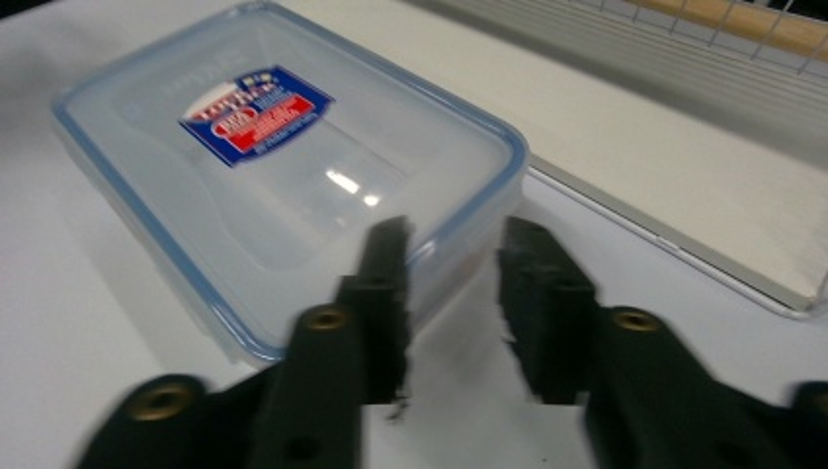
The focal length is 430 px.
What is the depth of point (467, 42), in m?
0.298
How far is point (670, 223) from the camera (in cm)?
19.7
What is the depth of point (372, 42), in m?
0.308
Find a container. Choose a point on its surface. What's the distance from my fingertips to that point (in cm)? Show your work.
Where the fingertips would meet: at (446, 258), depth ~ 11.2 cm
Container: at (256, 139), depth ~ 16.8 cm
Forward = object depth - fingertip depth = 16.8 - 11.2 = 5.6 cm
Right of the fingertips ~ -7.1 cm
Down from the fingertips ~ -4.4 cm
Distance = sqrt(forward**2 + right**2 + down**2) = sqrt(5.6**2 + (-7.1)**2 + (-4.4)**2) = 10.1 cm
